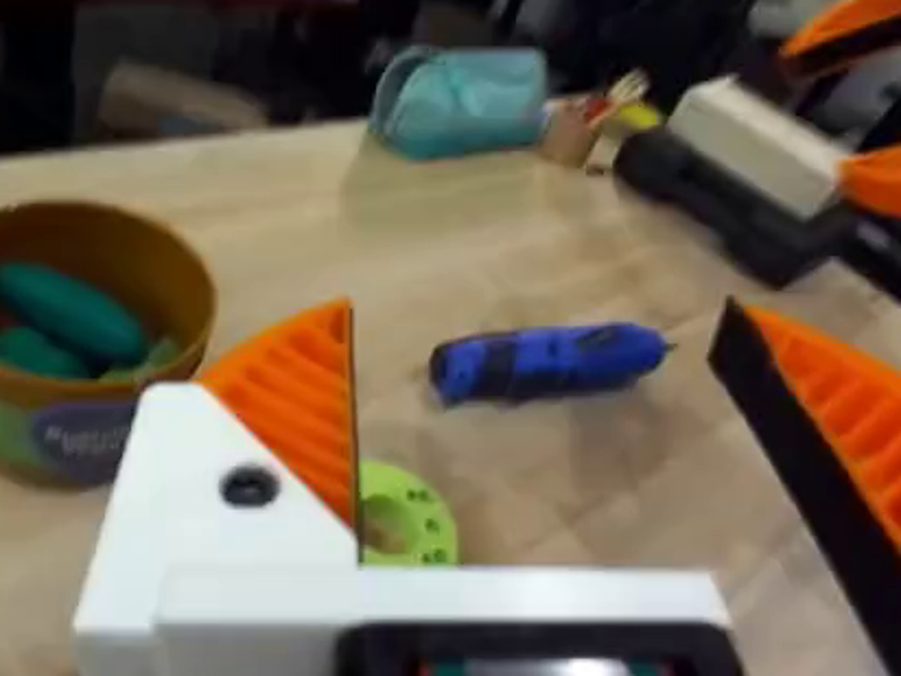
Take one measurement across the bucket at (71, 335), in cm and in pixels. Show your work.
Real size ~ 15.3 cm
Opposite edges: (74, 202), (74, 482)
Size in pixels = 482 - 202 = 280 px
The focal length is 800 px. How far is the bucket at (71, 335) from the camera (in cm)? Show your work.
Depth = focal length * real size / size in pixels = 800 * 15.3 / 280 = 43.7 cm
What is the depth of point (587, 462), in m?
0.549
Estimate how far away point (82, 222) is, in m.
0.450
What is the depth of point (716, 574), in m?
0.509
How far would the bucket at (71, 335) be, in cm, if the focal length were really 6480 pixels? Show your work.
Depth = focal length * real size / size in pixels = 6480 * 15.3 / 280 = 354.1 cm
